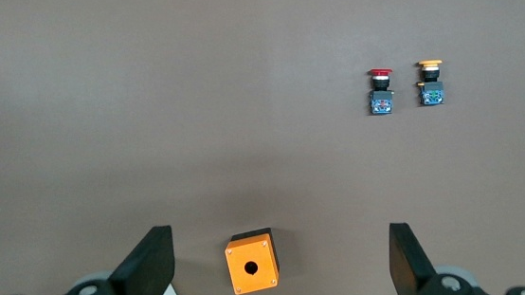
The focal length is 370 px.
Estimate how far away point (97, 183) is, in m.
0.656
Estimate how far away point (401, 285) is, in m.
0.131
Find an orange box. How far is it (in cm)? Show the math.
Location: (251, 257)
Edges: (229, 266), (276, 256)
Span in pixels = sqrt((276 - 229)^2 + (266 - 256)^2) = 48 px
True span ≈ 7.9 cm
Distance = focal length * true span / span in pixels = 370 * 7.9 / 48 = 60.9 cm
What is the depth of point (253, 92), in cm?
65.4
